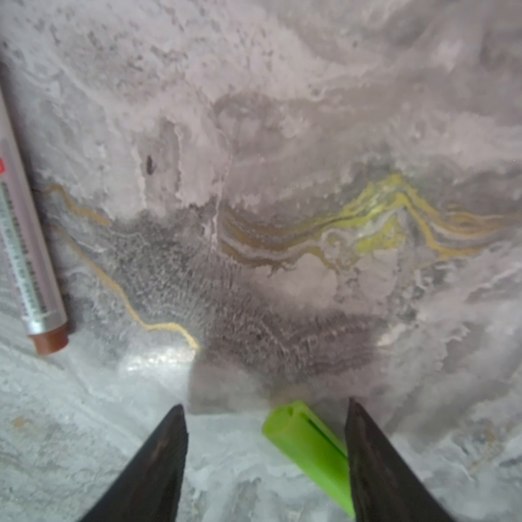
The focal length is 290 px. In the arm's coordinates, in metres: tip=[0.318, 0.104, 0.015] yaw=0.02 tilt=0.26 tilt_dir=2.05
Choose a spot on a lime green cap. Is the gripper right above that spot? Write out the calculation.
Lime green cap: pixel (308, 447)
Where the gripper would land: (261, 414)
Offset right in the picture ≈ 0.015 m
Offset up in the picture ≈ -0.003 m
Picture right, in the arm's axes = (cos(yaw), sin(yaw)) = (cos(0.02), sin(0.02)) = (1.000, 0.020)
Picture up, in the arm's axes = (-sin(yaw), cos(yaw)) = (-0.020, 1.000)
Move = offset right × picture right + offset up × picture up = 0.015 × (1.000, 0.020) + (-0.003) × (-0.020, 1.000) = (0.015, -0.003) m
Target = tip + move = (0.318, 0.104) + (0.015, -0.003) = (0.333, 0.101) m
Distance to move = √(0.015² + (-0.003)²) = 0.015 m
Lined up (within 0.02 m)? 0.015 < 0.02, so yes
